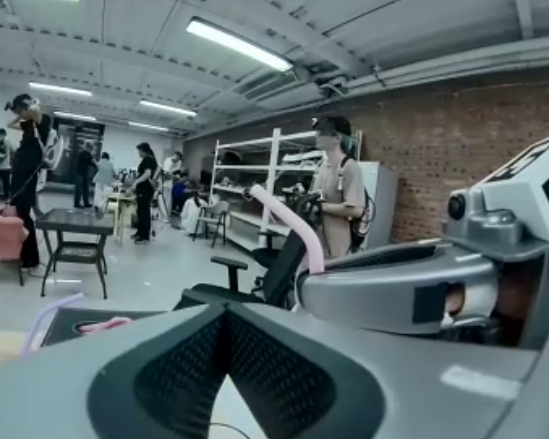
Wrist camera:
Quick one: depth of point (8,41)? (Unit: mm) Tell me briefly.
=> The camera sees point (8,41) at a depth of 1627 millimetres.
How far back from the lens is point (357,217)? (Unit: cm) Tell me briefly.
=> From where the picture was taken, point (357,217) is about 161.6 centimetres away.
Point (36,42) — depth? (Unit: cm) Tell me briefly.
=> The distance from the camera to point (36,42) is 187.1 centimetres.
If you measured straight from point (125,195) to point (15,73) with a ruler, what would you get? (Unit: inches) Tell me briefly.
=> distance from point (125,195) to point (15,73) is roughly 146.7 inches
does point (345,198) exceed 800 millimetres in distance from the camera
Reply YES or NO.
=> YES
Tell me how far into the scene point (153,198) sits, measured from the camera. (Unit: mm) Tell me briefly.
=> The estimated depth of point (153,198) from the camera is 3452 millimetres.
